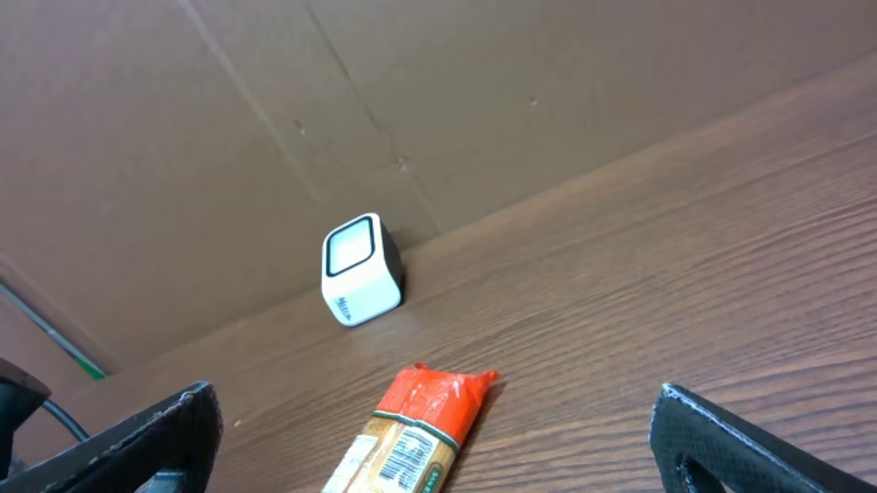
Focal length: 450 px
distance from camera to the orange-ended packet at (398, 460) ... 29 centimetres.
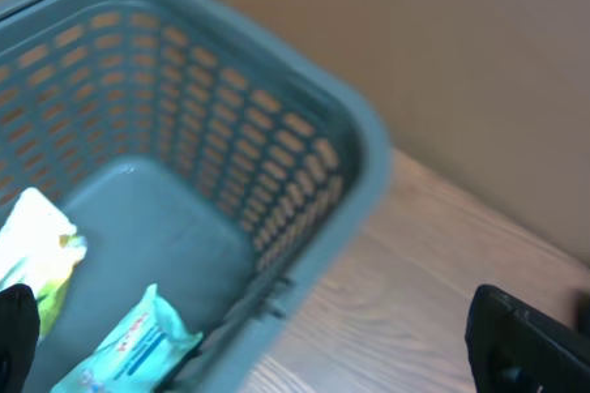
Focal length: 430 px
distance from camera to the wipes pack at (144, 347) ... 40 centimetres.
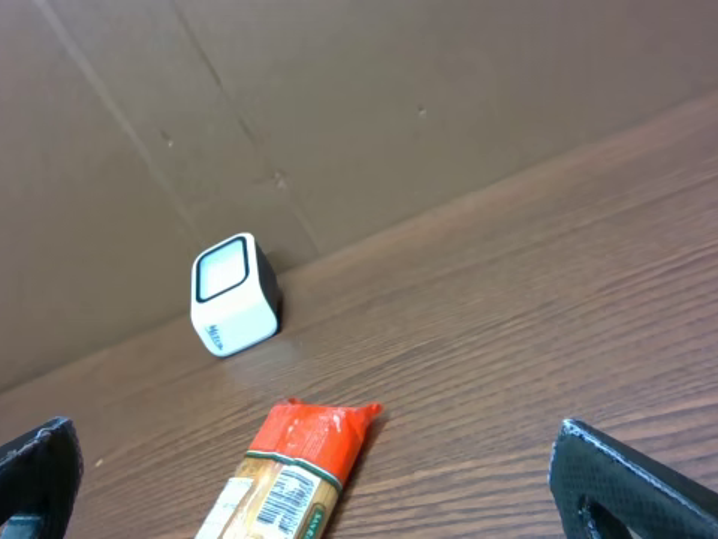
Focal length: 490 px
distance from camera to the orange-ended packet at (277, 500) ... 29 centimetres.
